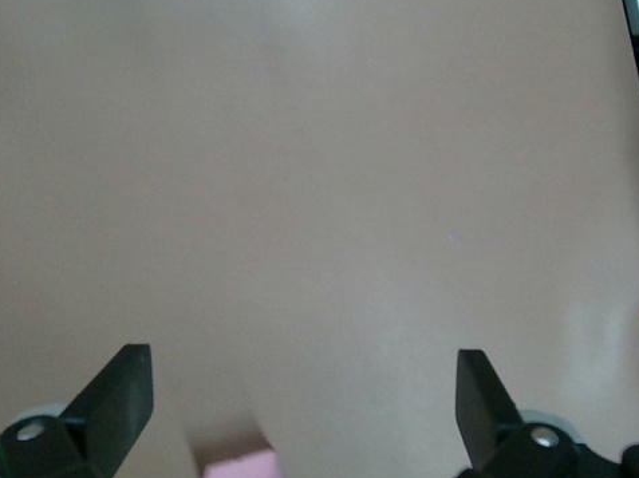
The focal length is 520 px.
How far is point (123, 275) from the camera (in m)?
0.455
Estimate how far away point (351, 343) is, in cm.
47.6
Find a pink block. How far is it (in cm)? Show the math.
Pixel: (251, 474)
Edge pixels: (205, 472), (279, 472)
Apparent size = 279 - 205 = 74 px
Physical size ~ 6.7 cm
Depth = focal length * physical size / apparent size = 520 * 6.7 / 74 = 47.1 cm
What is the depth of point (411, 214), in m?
0.472
